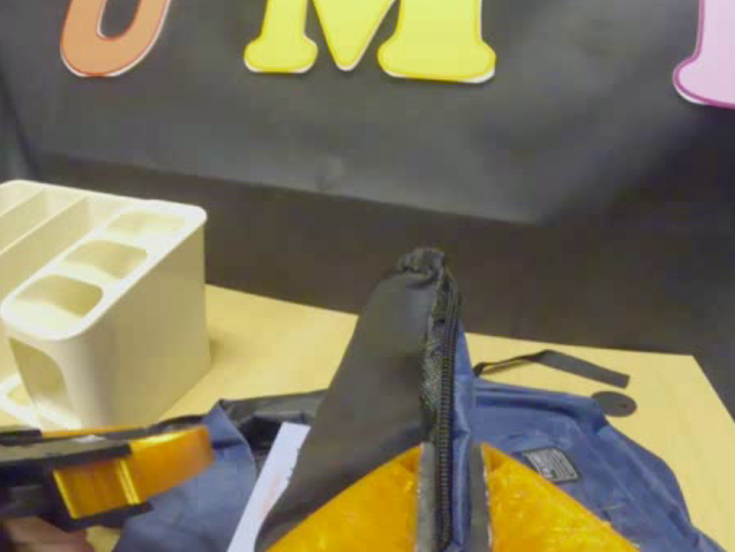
Now find how far the black strap at [557, 362] is from the bookshelf at [85, 296]. Answer in cm. I'd say 54.4 cm.
which one closer to camera, the black strap at [557, 362] or the table at [703, 474]? The nearer one is the table.
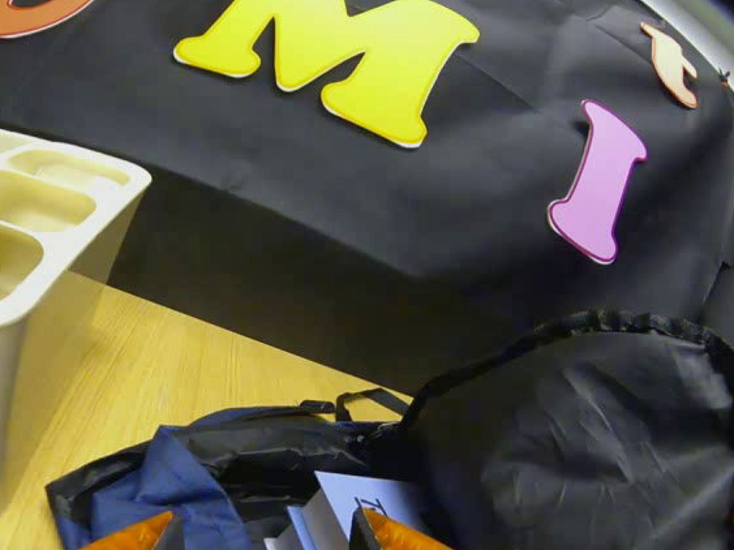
Now find how far the point at [387, 187] is from the point at [368, 82]. Answer in cm. I'd say 16.2 cm.
which one closer to camera, the point at [429, 232] or the point at [84, 442]? The nearer one is the point at [84, 442].
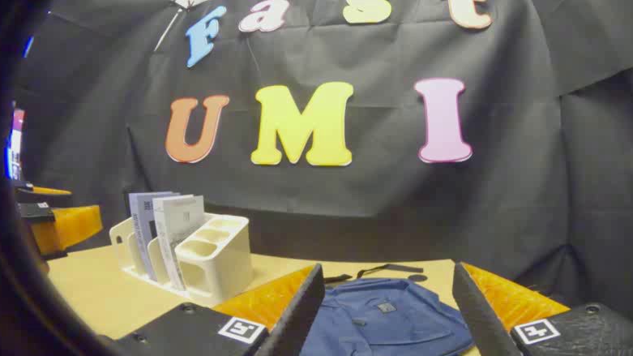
Now find how far the point at [529, 261] is from the blue schoolbag at [378, 331]. Answer in cm. I'd say 62.5 cm.
which one closer to camera, the cream bookshelf rack at [212, 258] or the blue schoolbag at [378, 331]? The nearer one is the blue schoolbag.
